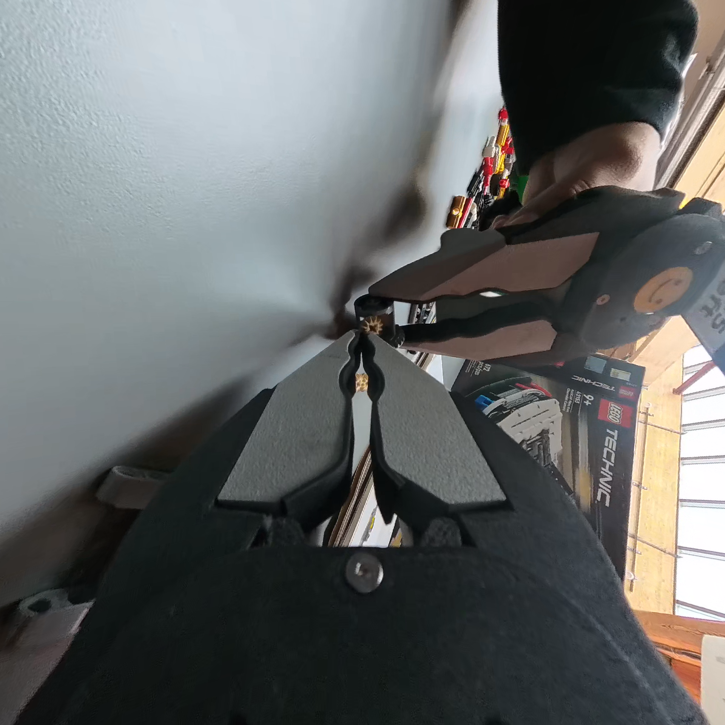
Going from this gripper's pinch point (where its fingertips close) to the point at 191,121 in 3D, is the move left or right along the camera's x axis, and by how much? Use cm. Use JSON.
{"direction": "left", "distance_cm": 4.0}

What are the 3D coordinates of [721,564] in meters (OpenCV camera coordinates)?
(4.713, 2.655, 3.994)

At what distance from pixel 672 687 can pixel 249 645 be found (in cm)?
5.9

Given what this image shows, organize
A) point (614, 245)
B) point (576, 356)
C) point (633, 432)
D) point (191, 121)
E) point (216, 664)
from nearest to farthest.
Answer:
point (216, 664) < point (191, 121) < point (614, 245) < point (576, 356) < point (633, 432)

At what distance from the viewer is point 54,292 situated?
0.199 feet

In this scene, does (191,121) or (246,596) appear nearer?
(246,596)

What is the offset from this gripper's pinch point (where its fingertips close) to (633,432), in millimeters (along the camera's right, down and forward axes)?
(393, 115, 287)

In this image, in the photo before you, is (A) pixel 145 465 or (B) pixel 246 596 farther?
(A) pixel 145 465

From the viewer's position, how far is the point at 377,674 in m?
0.040

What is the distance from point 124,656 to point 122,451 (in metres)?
0.054

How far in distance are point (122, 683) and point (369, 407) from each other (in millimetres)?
192

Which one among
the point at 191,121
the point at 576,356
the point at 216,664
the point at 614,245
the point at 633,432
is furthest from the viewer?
the point at 633,432

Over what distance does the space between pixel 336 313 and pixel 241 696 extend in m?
0.129

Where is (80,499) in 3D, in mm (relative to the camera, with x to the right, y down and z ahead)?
(-71, 34, 76)

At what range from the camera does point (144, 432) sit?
0.279 feet

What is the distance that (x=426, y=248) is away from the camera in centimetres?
22.5

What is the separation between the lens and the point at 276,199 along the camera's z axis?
9.9 cm

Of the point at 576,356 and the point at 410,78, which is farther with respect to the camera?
the point at 576,356

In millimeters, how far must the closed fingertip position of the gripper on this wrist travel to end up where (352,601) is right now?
118

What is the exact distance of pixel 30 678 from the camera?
0.258 ft

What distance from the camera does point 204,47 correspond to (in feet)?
0.227

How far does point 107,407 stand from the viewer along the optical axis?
0.246ft

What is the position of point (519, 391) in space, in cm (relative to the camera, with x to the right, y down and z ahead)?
(26.3, 4.9, 51.2)

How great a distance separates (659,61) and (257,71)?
20.2 cm

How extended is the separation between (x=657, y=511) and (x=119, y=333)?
7.089 metres

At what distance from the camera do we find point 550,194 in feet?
0.527

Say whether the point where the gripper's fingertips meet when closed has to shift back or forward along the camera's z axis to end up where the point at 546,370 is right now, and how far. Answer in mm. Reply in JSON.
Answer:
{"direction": "forward", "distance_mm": 369}
